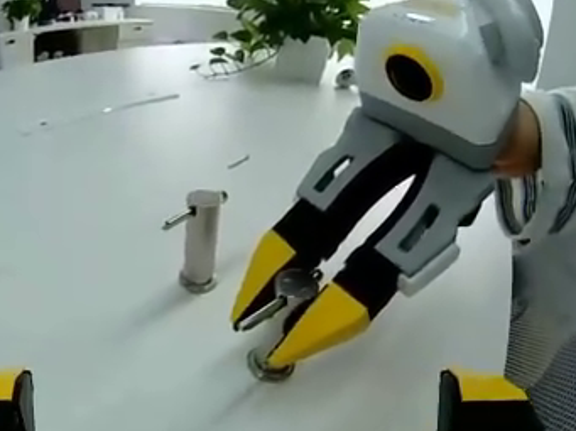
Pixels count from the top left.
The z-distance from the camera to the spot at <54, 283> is 19 centimetres.
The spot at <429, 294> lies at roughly 27 centimetres from the camera.
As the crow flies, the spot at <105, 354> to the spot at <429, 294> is 24 centimetres.
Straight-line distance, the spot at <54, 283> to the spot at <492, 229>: 46 centimetres.
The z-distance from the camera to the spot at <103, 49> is 277 centimetres.
